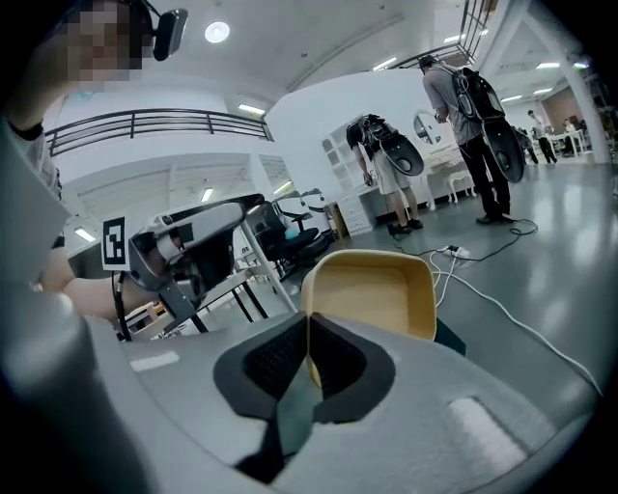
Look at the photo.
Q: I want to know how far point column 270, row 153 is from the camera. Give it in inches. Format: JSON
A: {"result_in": 117.0}
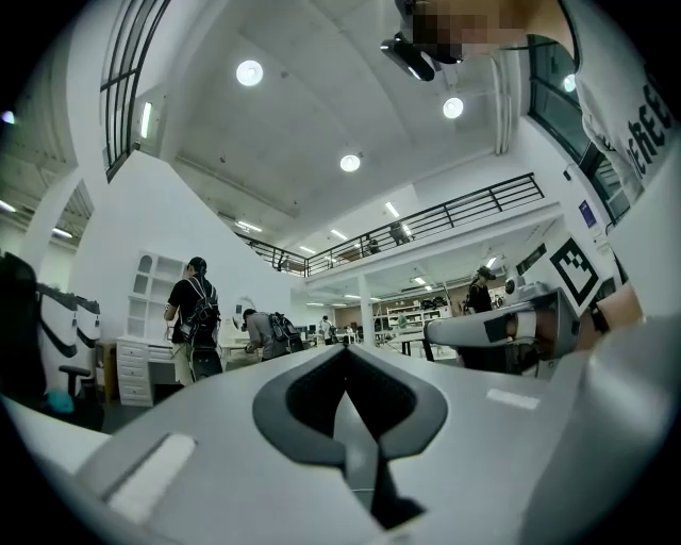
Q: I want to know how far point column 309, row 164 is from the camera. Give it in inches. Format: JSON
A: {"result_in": 177.7}
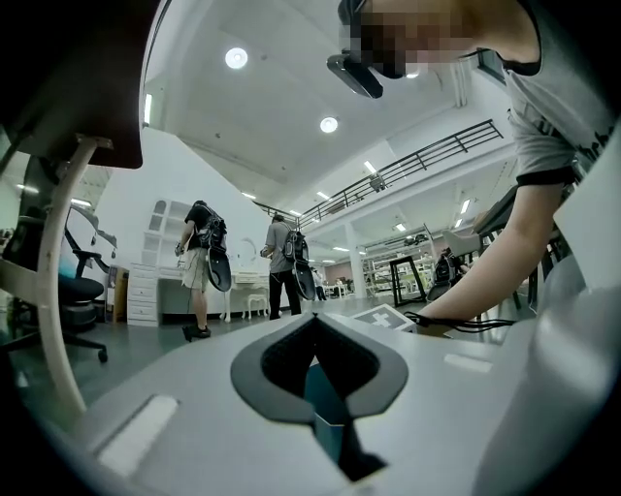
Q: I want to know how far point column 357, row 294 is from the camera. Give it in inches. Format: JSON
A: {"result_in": 154.0}
